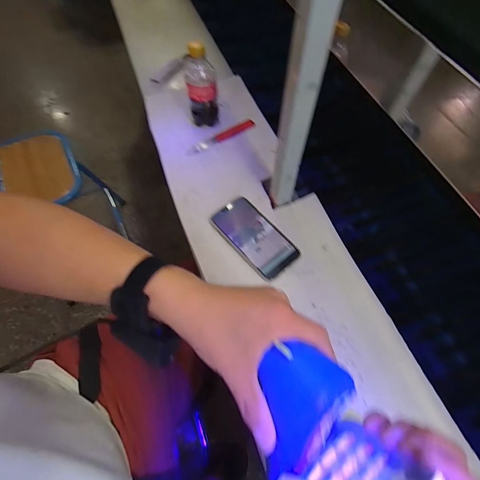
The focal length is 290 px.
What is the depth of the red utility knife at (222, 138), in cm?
62.9
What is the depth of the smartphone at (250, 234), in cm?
51.3
